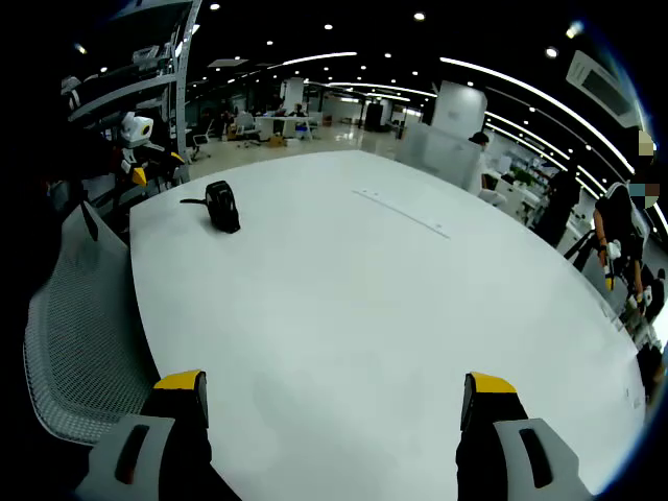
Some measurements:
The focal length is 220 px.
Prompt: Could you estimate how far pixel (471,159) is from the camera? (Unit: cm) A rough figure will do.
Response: About 91 cm

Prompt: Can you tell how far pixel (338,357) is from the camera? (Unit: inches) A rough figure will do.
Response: About 9 in

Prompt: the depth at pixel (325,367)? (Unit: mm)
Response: About 217 mm

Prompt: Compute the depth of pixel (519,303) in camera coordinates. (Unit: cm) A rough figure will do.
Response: About 33 cm

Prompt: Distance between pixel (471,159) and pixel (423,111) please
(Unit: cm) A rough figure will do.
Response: About 463 cm

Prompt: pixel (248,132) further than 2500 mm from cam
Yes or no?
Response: Yes

